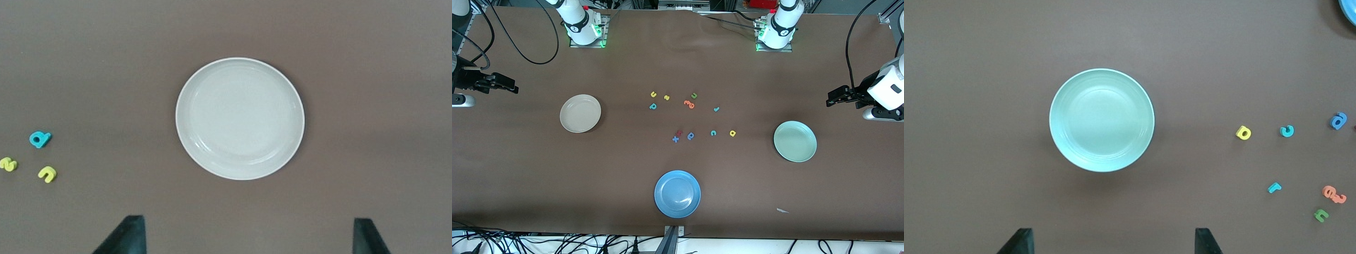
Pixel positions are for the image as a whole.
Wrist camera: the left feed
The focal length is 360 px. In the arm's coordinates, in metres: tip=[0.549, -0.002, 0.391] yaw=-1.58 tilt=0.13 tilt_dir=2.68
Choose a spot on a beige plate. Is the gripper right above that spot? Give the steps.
Beige plate: at (241, 119)
Where the gripper would land: (280, 78)
Gap right in the picture ≈ -0.063 m
Gap up in the picture ≈ -0.070 m
Picture right, in the arm's axes = (cos(yaw), sin(yaw)) = (cos(-1.58), sin(-1.58)) = (-0.009, -1.000)
Picture up, in the arm's axes = (-sin(yaw), cos(yaw)) = (1.000, -0.009)
Move = gap right · picture right + gap up · picture up = -0.063 · (-0.009, -1.000) + (-0.070) · (1.000, -0.009) = (-0.069, 0.064) m
New position = tip + move = (0.549, -0.002) + (-0.069, 0.064) = (0.480, 0.062) m
Length of the move = √((-0.069)² + 0.064²) = 0.094 m
Lined up (within 0.02 m)? 0.094 ≥ 0.02, so no
